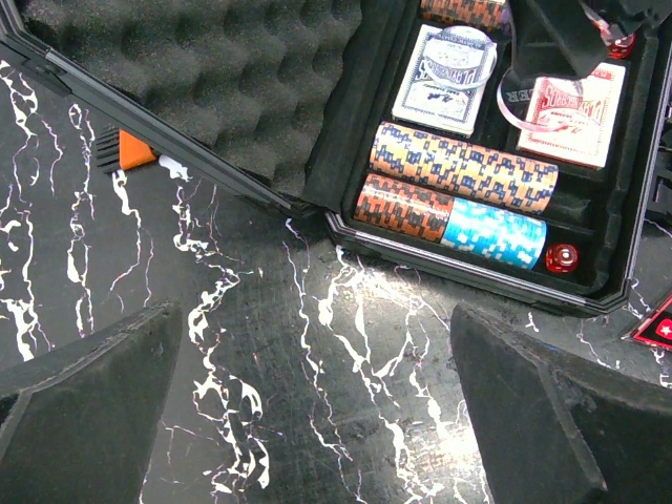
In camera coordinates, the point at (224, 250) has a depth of 38.4 cm.
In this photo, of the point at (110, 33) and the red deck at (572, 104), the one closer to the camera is the point at (110, 33).
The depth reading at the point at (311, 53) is 33.0 cm.
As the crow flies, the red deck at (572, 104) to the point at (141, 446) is 37.9 cm.
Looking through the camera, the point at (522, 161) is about 33.9 cm away.
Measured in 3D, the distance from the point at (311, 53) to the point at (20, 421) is 31.4 cm.
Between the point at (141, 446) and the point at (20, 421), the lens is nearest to the point at (20, 421).
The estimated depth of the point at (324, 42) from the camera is 34.1 cm.
